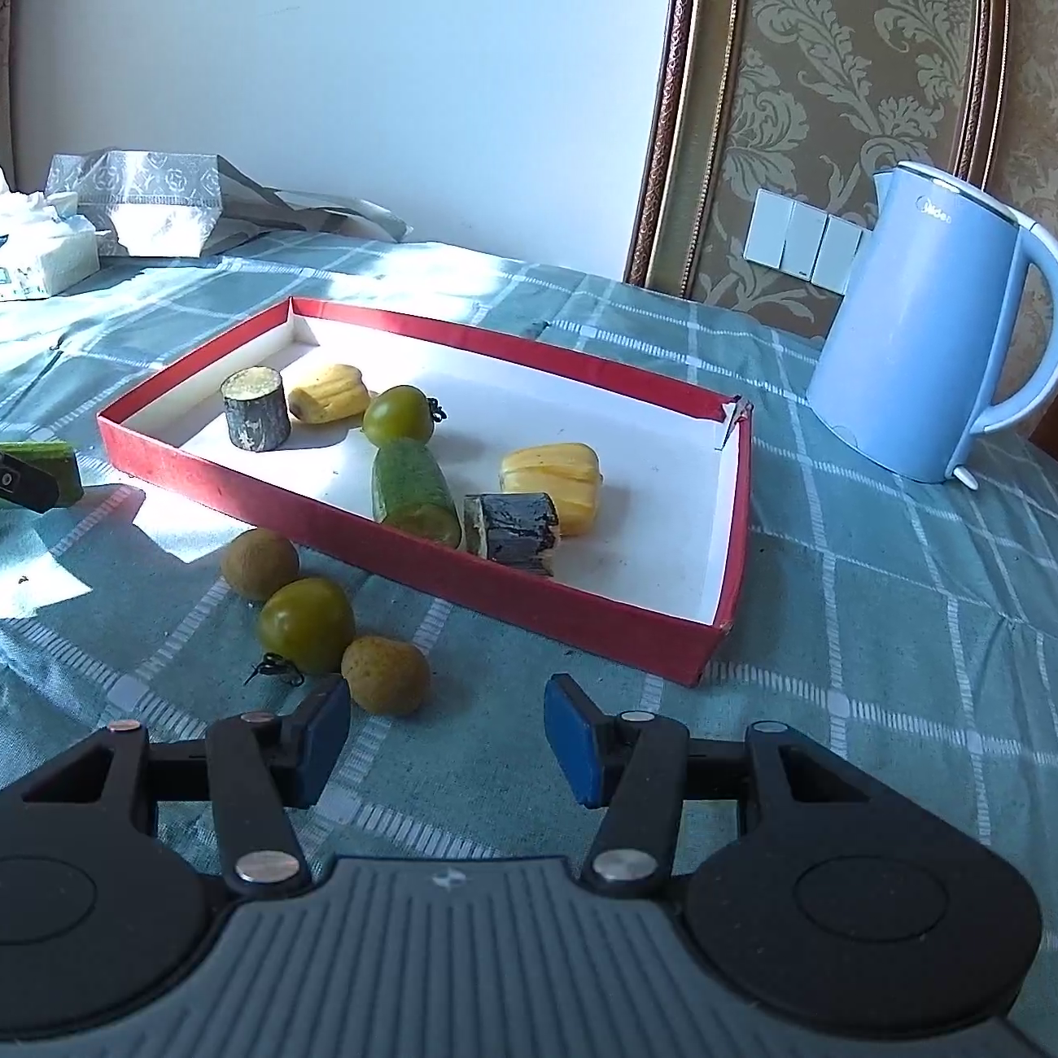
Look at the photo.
Measured across, the round brown fruit comes to 0.030m.
The blue kettle and the green tomato differ in depth, and the closer of them is the green tomato.
A string stretched from the box near x=419, y=570 to the green tomato near x=307, y=624 would measure 0.056m.
